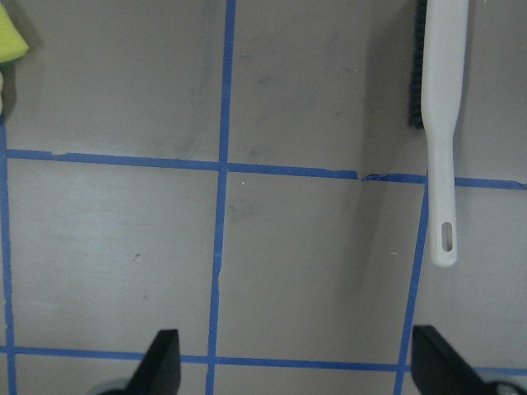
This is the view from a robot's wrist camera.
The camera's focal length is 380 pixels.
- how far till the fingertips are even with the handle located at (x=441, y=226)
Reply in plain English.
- Measured along the approach axis, the fingertips are short of the handle located at (x=441, y=226) by 21.4cm.
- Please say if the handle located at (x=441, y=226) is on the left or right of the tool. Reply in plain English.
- Compared with the jaws, the handle located at (x=441, y=226) is off to the right.
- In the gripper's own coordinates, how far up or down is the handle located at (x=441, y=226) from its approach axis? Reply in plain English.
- In the wrist camera image, the vertical offset of the handle located at (x=441, y=226) from the gripper's pointing line is 1.0cm up.
